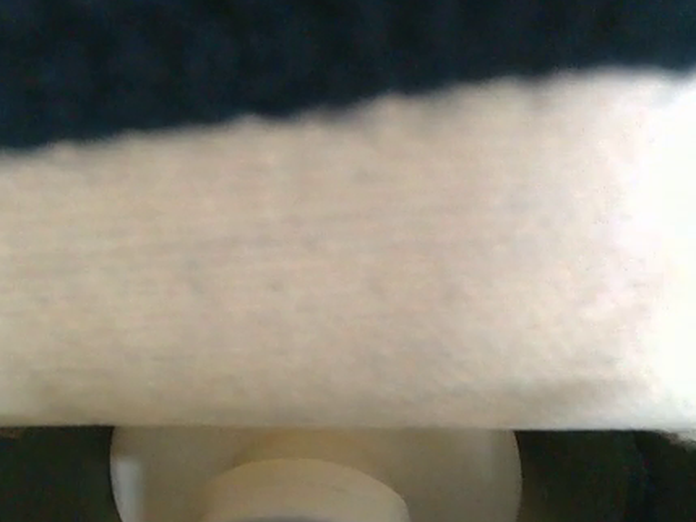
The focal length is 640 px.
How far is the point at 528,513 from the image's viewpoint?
0.327 ft

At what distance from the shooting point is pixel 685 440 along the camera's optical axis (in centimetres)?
6.9

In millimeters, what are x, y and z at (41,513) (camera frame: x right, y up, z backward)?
(-36, -29, -74)

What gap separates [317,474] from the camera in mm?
73

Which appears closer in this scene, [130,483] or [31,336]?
[31,336]

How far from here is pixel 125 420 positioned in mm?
68

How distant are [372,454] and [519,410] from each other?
0.073 feet

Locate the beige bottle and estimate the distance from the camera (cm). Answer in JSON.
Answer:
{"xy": [310, 508], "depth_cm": 6.8}

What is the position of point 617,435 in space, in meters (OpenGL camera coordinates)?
(0.030, -0.020, -0.074)

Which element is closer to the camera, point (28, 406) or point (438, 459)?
point (28, 406)

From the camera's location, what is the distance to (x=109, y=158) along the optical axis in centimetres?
4.6

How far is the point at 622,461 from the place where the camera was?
67 millimetres

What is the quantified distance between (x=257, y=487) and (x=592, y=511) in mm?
38

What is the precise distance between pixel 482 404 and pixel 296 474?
23 mm

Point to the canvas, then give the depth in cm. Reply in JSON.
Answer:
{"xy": [294, 276], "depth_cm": 5.4}

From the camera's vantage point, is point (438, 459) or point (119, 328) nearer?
point (119, 328)

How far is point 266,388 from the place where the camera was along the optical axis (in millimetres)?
63

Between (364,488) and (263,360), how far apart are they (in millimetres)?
23

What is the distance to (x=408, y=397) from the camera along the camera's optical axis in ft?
0.212
